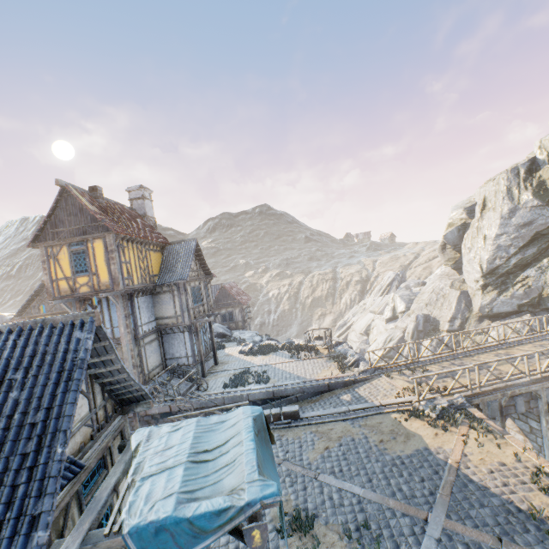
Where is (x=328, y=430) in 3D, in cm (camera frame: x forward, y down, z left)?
(1118, 634, -218)

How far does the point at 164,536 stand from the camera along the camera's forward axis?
4.29m

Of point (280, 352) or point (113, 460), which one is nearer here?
point (113, 460)

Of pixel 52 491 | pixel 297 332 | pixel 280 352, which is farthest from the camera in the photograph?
pixel 297 332

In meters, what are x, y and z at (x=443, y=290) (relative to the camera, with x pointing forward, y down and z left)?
(36.12, 2.09, -22.18)

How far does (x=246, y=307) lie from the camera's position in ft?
124

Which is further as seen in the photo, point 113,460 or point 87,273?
point 87,273

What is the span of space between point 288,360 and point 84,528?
16418 millimetres

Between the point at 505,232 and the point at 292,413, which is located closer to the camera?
the point at 292,413

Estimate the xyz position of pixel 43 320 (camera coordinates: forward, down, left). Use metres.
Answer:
(5.40, 0.90, 4.55)

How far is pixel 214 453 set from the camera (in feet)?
19.6

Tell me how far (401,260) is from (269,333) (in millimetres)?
39588

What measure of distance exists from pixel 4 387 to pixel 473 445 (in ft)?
41.4

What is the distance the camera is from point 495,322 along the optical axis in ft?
91.2

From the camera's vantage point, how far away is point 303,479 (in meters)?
8.80

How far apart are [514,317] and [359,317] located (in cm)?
2552

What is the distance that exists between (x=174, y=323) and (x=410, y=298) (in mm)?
35170

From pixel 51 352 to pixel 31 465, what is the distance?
1.81m

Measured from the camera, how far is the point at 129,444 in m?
6.64

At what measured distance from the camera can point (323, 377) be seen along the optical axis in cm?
1606

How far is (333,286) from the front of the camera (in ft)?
224

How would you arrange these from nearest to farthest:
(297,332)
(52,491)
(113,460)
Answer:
(52,491)
(113,460)
(297,332)

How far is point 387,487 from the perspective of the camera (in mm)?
8000
